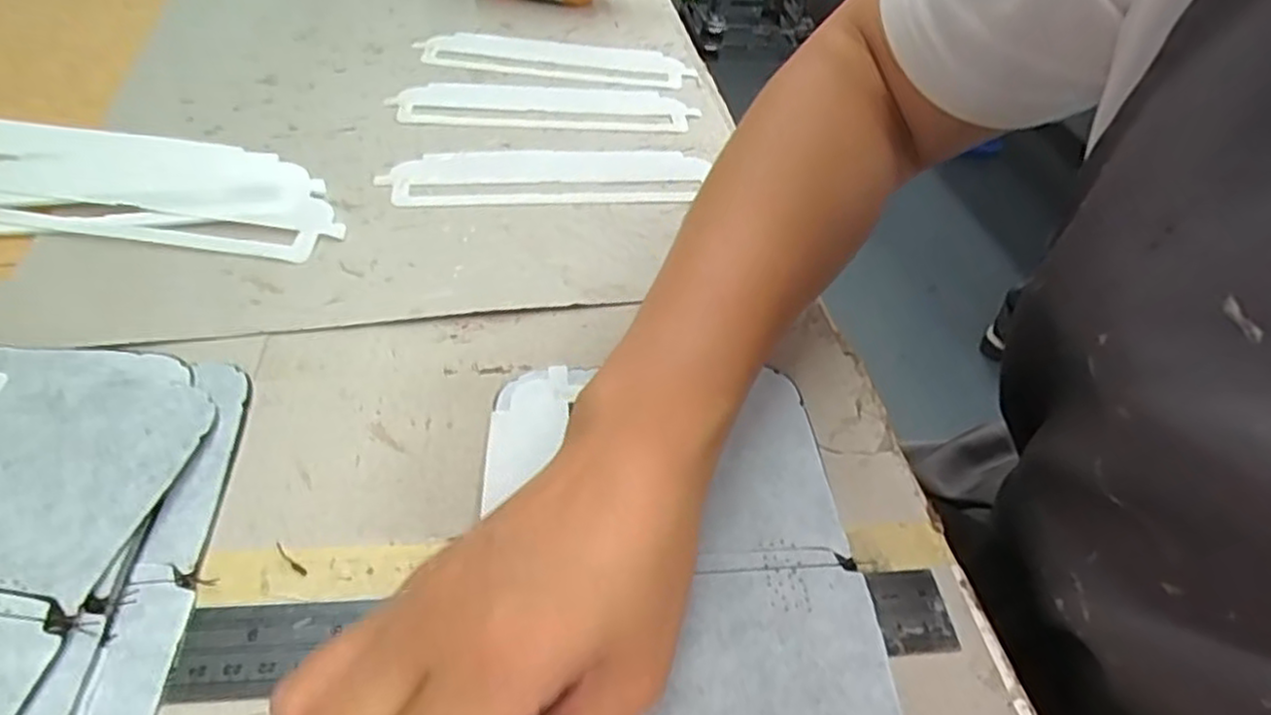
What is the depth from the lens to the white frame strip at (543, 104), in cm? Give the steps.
Edge pixels: (386, 102), (700, 112)
True size parallel to the image plane: about 19.9 cm
Size in pixels = sqrt((700 - 386)^2 + (112 - 102)^2) = 314 px
Focal length: about 720 px
Depth = focal length * true size / size in pixels = 720 * 19.9 / 314 = 45.6 cm
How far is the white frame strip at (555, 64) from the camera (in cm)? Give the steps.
Edge pixels: (413, 45), (697, 73)
True size parallel to the image plane: about 19.7 cm
Size in pixels = sqrt((697 - 413)^2 + (73 - 45)^2) = 285 px
Depth = focal length * true size / size in pixels = 720 * 19.7 / 285 = 49.8 cm
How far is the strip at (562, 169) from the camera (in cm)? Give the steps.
Edge pixels: (373, 181), (706, 175)
True size parallel to the image plane: about 18.8 cm
Size in pixels = sqrt((706 - 373)^2 + (181 - 175)^2) = 333 px
Depth = focal length * true size / size in pixels = 720 * 18.8 / 333 = 40.6 cm
